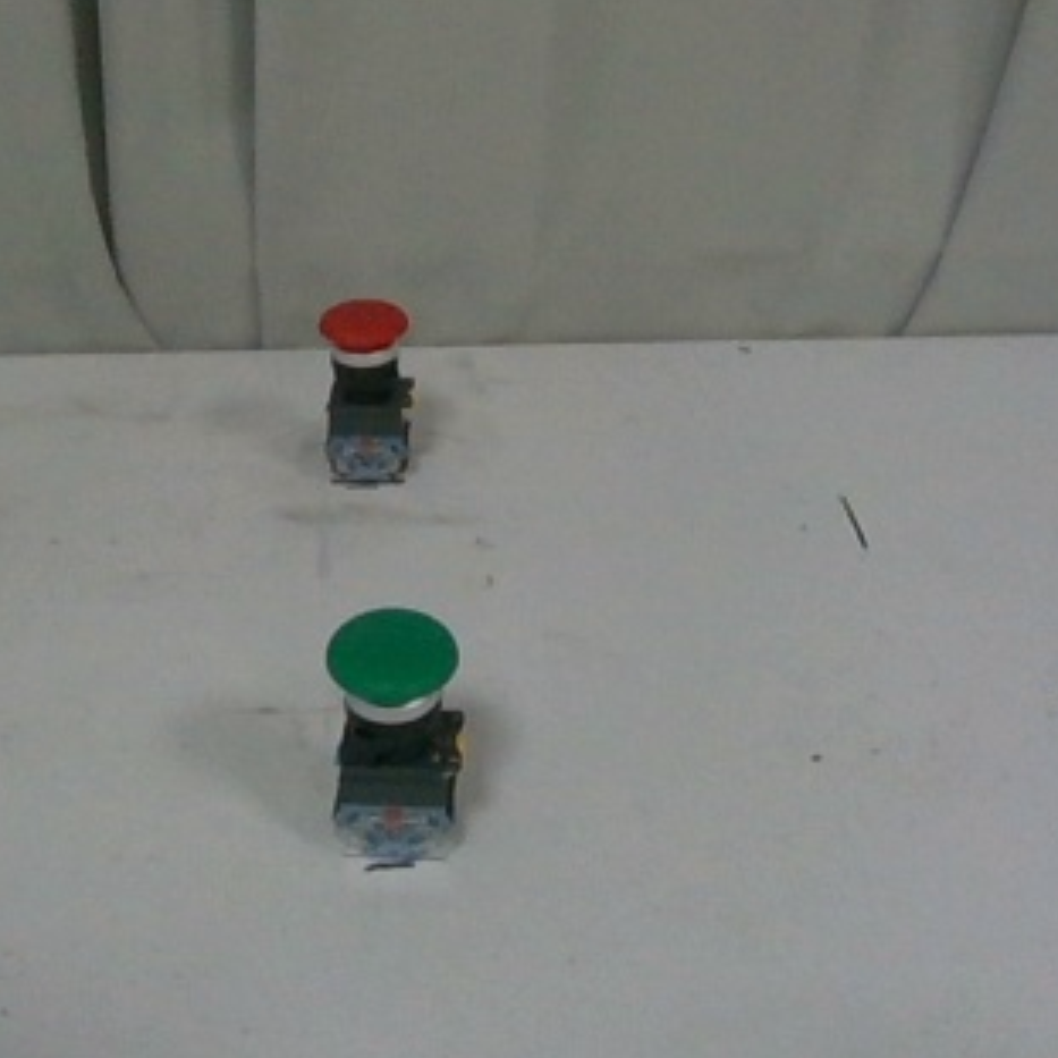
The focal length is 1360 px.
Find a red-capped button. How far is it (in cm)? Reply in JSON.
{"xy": [355, 324], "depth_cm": 58.0}
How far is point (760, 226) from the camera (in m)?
0.664
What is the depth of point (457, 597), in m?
0.538
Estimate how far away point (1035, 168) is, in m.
0.635
